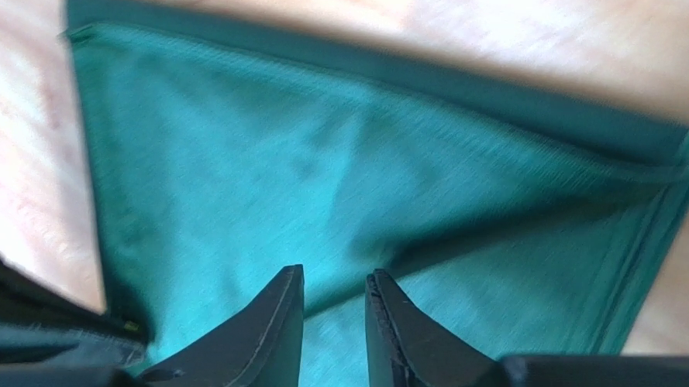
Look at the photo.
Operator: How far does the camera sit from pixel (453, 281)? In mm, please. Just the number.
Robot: 161
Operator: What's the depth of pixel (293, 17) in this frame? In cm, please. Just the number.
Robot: 17.0
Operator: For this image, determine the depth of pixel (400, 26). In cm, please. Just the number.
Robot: 14.9
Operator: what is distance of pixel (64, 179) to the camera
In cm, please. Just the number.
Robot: 30.8
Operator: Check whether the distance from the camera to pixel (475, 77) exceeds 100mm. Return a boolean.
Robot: True
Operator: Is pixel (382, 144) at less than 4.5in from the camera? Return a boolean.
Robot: False
